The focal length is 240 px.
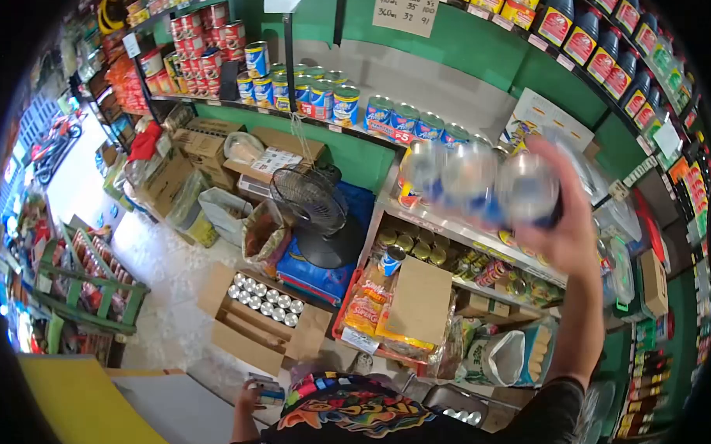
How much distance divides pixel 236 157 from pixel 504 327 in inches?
67.63

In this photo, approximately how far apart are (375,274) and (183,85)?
118.0 centimetres

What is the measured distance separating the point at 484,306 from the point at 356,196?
2.707ft

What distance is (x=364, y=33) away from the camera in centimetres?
62.0

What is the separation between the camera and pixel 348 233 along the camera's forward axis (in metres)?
1.211

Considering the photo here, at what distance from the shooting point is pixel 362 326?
2.488 feet

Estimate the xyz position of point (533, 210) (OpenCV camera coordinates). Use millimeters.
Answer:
(177, -13, 191)

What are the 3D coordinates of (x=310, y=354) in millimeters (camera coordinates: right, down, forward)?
(-233, 672, 1067)

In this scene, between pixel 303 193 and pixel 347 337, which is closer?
pixel 303 193

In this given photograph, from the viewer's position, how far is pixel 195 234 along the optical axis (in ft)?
4.569

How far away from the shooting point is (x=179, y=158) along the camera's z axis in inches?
45.56

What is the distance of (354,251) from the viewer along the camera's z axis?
1.194 m

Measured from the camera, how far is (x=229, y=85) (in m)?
0.703

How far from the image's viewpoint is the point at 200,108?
4.362 feet

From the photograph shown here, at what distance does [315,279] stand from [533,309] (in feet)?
3.725

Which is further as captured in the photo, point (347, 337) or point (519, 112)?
point (347, 337)

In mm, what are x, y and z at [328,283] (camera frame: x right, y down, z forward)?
(-134, 309, 1167)

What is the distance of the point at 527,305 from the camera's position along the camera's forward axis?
874 millimetres

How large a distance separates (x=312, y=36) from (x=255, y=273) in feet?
4.547

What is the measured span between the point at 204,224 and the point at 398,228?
121.0cm
